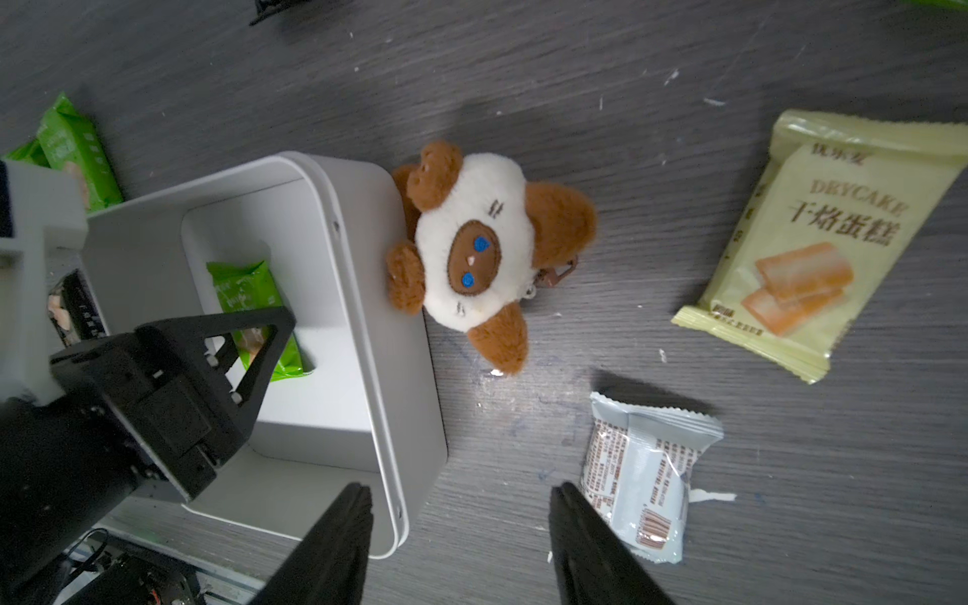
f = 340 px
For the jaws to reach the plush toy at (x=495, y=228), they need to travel one centimetre right, five centimetres up and seven centimetres forward.
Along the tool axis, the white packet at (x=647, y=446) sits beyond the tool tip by five centimetres.
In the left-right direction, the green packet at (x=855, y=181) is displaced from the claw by thirteen centimetres right.
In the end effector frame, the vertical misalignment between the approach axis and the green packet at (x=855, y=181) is seven centimetres up.
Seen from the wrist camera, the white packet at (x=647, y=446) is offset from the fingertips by eight centimetres right.
